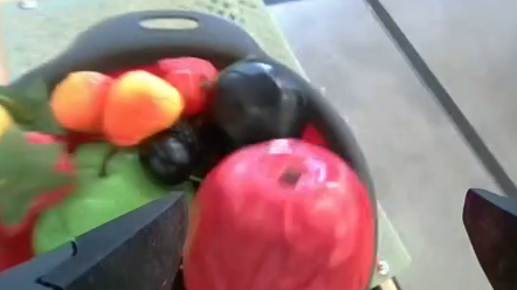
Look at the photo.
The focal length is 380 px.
Find the gripper displacement, left-right and up-down in the camera view, that aligns it with the dark berry at <255, 102>. Answer in inches.
Answer: 1.3 to the left, then 0.4 up
Check the distance from my fingertips to the big red apple at <277, 243>. Answer in inches.
Answer: 1.4
How far ahead of your fingertips is the dark berry at <255, 102>, counting only the way the gripper faces (inches)?
Answer: 3.5
